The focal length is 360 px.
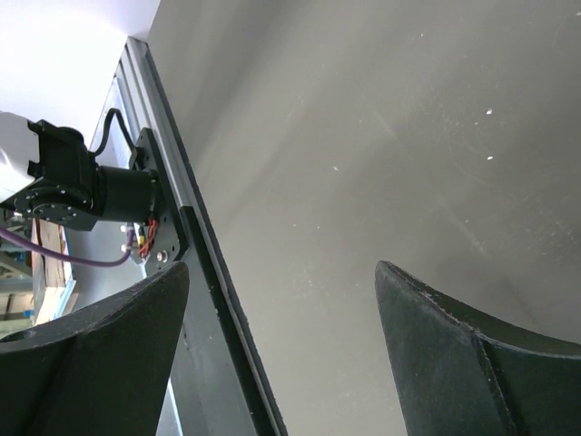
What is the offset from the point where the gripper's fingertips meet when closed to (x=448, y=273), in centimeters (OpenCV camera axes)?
(8.1, 0.6, 2.4)

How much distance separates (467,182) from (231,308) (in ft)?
0.74

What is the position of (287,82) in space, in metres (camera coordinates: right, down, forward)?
(-0.002, -0.106, 0.271)

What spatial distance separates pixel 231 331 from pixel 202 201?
0.13 metres

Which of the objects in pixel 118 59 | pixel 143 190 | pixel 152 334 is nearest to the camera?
pixel 152 334

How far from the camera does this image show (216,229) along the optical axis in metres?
0.34

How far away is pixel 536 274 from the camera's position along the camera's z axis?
14.6 centimetres

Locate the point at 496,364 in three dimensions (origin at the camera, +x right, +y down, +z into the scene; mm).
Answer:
(38, 26, 65)

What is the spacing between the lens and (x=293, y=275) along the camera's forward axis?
25.4 cm

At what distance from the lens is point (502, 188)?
15.7cm

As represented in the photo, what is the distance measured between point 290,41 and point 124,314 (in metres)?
0.25

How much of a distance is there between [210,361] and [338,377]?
5.94 inches

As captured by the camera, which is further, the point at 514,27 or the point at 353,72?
the point at 353,72

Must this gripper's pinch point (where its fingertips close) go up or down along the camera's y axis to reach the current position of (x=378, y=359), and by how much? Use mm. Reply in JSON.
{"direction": "down", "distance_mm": 58}

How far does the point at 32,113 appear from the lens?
1.977 feet

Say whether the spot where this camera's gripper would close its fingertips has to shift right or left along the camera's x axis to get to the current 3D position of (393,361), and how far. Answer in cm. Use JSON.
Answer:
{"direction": "right", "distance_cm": 4.0}

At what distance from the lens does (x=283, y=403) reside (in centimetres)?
25.6

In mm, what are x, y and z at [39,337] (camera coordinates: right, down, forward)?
(-51, 24, 72)

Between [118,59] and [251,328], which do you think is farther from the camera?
[118,59]

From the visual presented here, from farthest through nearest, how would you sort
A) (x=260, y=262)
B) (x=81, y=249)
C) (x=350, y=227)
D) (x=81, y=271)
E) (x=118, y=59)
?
(x=81, y=249) > (x=81, y=271) > (x=118, y=59) > (x=260, y=262) > (x=350, y=227)

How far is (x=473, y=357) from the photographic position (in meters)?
0.07

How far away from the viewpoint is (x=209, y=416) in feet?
1.05

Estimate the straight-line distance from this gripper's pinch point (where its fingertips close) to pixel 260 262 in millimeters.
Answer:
136

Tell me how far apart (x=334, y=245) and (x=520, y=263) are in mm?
105

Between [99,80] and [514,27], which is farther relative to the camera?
[99,80]

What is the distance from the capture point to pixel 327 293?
0.23m

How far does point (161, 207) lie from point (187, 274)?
0.28 m
